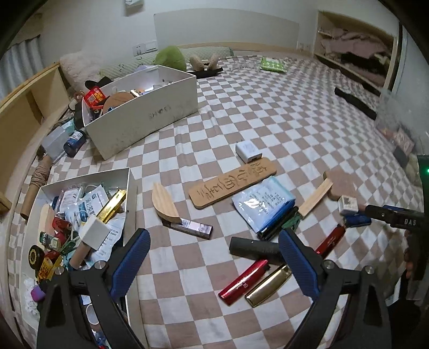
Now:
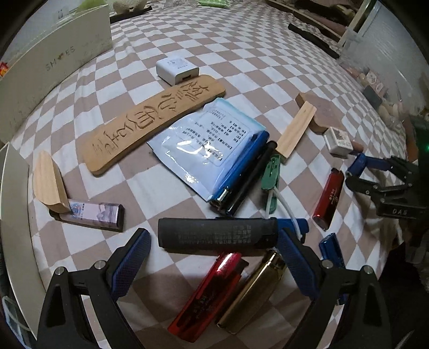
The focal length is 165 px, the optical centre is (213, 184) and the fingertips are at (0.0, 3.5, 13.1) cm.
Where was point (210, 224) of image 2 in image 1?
[255, 242]
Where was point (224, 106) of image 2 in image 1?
[273, 183]
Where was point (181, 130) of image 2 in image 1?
[248, 195]
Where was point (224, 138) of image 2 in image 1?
[270, 202]
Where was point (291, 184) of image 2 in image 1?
[304, 232]
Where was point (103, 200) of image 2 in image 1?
[202, 222]
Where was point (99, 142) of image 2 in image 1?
[202, 190]
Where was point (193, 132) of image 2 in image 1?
[255, 197]
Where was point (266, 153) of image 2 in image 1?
[291, 213]
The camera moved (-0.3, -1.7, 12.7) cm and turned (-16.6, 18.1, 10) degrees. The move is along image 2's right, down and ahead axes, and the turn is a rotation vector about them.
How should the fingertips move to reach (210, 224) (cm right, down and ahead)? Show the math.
Same point in image 1: (255, 242)
Lens distortion: too large to triangulate
Depth by eye ≈ 10.4 cm
Right of the camera = (x - centre x) × depth / focal length = (210 - 213) × 10.4 / 165 = -0.2 cm
Down from the camera = (y - centre y) × depth / focal length = (224 - 184) × 10.4 / 165 = 2.5 cm
Offset = (right, down, depth) - fingertips = (-0.2, 2.5, 10.4) - (0.0, 3.5, 13.1) = (-0.2, -1.0, -2.7) cm
Is that point where the fingertips would close? maybe
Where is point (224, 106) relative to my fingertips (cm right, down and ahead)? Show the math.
Same point in image 1: (273, 183)
Lens distortion: too large to triangulate
Depth by eye ≈ 15.1 cm
Right of the camera ≈ 1.2 cm
Down from the camera ≈ -7.7 cm
Offset = (right, down, depth) - fingertips = (1.2, -7.7, 15.1) - (0.0, 3.5, 13.1) = (1.2, -11.2, 2.0) cm
Is that point where the fingertips would close? no
